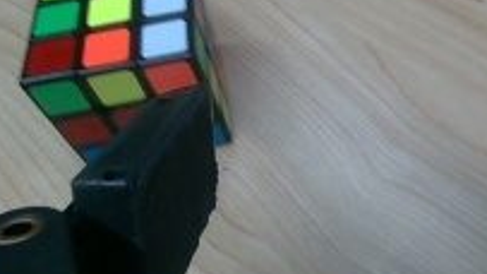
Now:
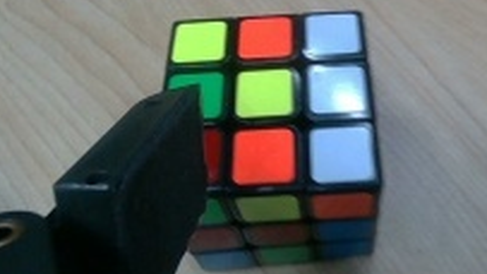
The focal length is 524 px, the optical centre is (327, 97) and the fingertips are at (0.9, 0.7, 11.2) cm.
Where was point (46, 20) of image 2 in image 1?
out of view
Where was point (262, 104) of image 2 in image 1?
[107, 16]
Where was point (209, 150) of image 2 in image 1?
[65, 49]
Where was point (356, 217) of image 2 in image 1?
[186, 87]
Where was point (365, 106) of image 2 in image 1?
[184, 7]
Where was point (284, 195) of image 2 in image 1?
[122, 71]
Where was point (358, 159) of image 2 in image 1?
[176, 39]
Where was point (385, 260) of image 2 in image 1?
[240, 146]
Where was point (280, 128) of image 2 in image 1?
[120, 28]
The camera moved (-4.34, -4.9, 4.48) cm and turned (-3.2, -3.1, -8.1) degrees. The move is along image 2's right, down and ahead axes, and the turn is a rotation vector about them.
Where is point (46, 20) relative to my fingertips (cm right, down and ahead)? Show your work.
Same point in image 1: out of view, so can't triangulate
Depth ≈ 22.9 cm
Right of the camera = (x − centre x) × depth ÷ focal length = (46 − 327) × 22.9 ÷ 524 = -12.3 cm
Down from the camera = (y − centre y) × depth ÷ focal length = (20 − 97) × 22.9 ÷ 524 = -3.4 cm
From the fingertips = (right, down, depth) − fingertips = (-12.3, -3.4, 22.9) − (0.9, 0.7, 11.2) = (-13.2, -4.1, 11.7) cm
If I closed now, would that point be between the fingertips? no
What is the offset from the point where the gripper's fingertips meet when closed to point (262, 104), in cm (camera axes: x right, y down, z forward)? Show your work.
Same point in image 1: (107, 16)
Lens distortion: small
With the camera's turn undone = (107, 16) rotated by (3.2, 3.1, 8.1) degrees = (153, -40)
Shift in y = -40 − 104 = -144 px
Pixels from centre = -40 − 97 = -137 px
Depth = (focal length × move down − pixels from centre × move ahead) ÷ shift = (524 × (-4.9) − (-137) × 4.48) ÷ (-144) = (-2567.6 − (-613.76)) ÷ (-144) = -1953.84 ÷ (-144) = 13.6 cm
Right of the camera = (x − centre x) × depth ÷ focal length = (262 − 327) × 13.6 ÷ 524 = -1.7 cm
Down from the camera = (y − centre y) × depth ÷ focal length = (104 − 97) × 13.6 ÷ 524 = 0.2 cm
From the fingertips = (right, down, depth) − fingertips = (-1.7, 0.2, 13.6) − (0.9, 0.7, 11.2) = (-2.6, -0.5, 2.4) cm
If I closed now, would that point be between the fingertips? no
